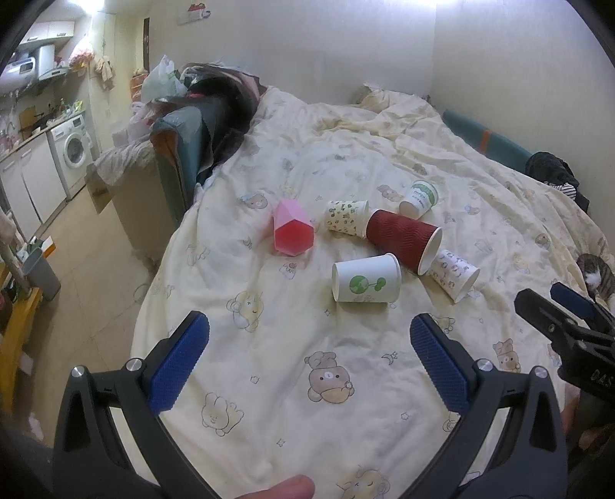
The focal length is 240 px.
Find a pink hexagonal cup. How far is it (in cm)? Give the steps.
Position in the image: (293, 231)
Endpoints: (274, 228), (313, 227)
Size in pixels = √((313 − 274)² + (228 − 227)²) = 39 px
Physical size ≈ 5.9 cm
Depth = focal length × physical size ÷ size in pixels = 240 × 5.9 ÷ 39 = 36.3 cm
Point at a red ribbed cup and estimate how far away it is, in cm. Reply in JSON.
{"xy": [413, 241], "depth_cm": 33.6}
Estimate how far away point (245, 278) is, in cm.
32.2
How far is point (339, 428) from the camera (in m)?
0.186
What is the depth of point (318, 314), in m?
0.302
